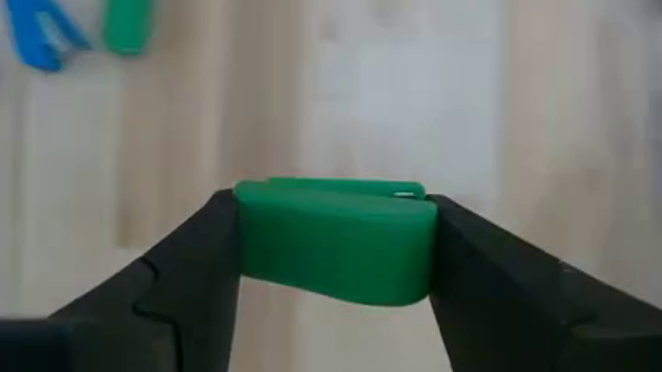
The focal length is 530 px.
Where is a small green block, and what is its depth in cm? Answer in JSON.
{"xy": [339, 243], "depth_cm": 9.4}
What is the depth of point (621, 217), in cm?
25.1
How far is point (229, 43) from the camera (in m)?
0.24
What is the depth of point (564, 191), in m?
0.25
